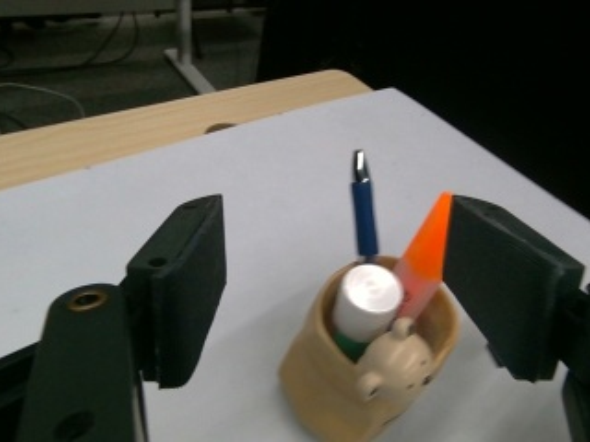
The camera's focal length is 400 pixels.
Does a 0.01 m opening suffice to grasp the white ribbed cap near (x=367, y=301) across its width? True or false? false
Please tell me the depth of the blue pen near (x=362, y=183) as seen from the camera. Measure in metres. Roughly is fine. Approximately 0.20 m.
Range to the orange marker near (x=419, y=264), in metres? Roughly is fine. Estimated at 0.20 m.
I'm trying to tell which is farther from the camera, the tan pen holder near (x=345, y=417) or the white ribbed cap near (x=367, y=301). The tan pen holder lies farther out.
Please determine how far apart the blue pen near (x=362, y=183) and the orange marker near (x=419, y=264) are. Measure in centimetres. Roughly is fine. Best guess: 5 cm.
